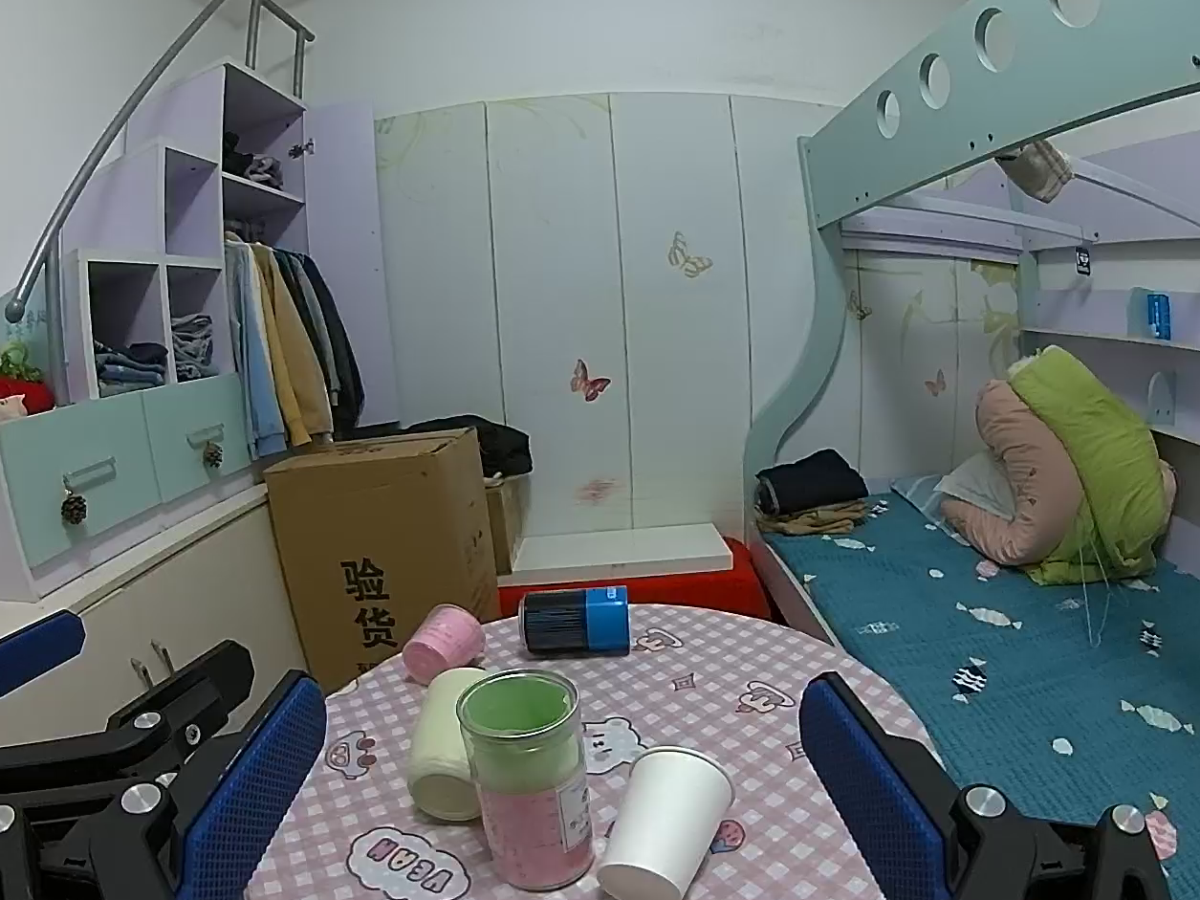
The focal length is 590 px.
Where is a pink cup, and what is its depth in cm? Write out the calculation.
Pixel: (449, 638)
Edge pixels: (403, 660), (478, 621)
Span in the image = √((478 - 403)² + (660 - 621)²) = 85 px
True span ≈ 8.7 cm
Distance from the camera = focal length × true span / span in the image = 590 × 8.7 / 85 = 60.4 cm
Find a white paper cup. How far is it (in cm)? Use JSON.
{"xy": [678, 798], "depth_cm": 31.7}
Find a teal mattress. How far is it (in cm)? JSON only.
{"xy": [1013, 672], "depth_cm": 82.6}
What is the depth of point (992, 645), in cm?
92.4
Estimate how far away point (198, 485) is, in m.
1.135
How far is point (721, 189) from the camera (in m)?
1.628
